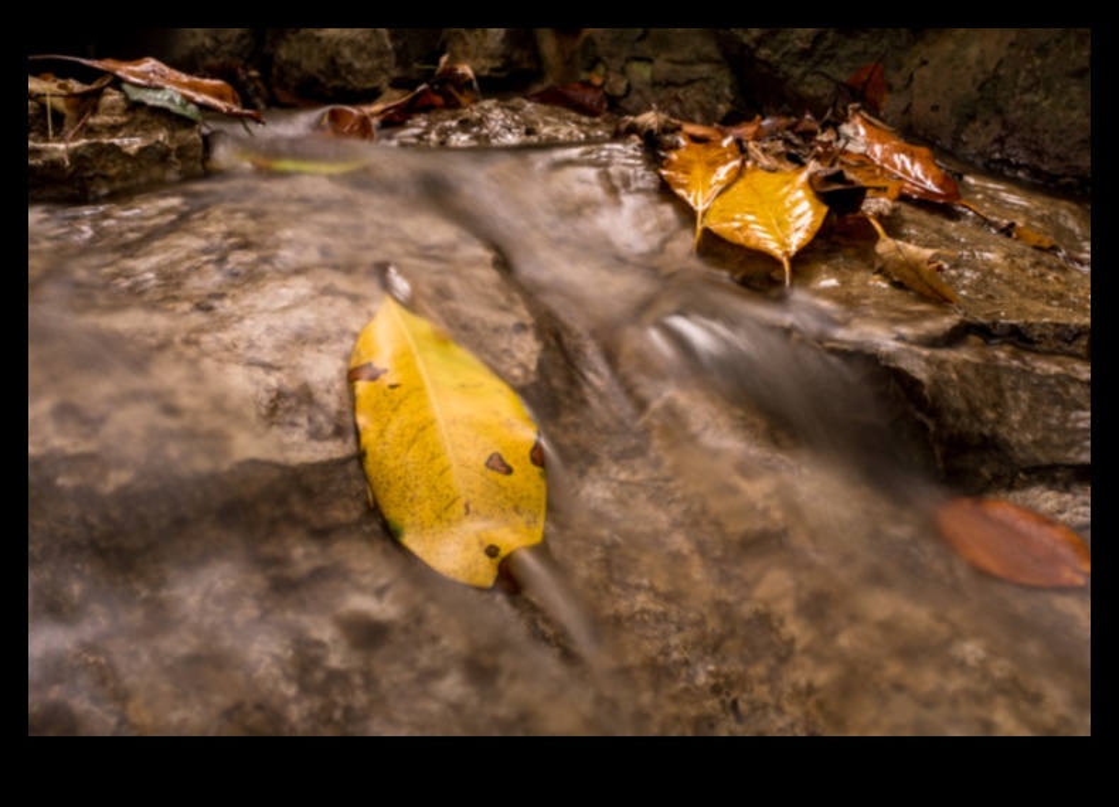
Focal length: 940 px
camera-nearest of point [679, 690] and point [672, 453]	point [679, 690]
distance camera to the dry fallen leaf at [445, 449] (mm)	328
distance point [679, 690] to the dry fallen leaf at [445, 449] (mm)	112
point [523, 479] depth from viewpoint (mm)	335
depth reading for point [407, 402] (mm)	346
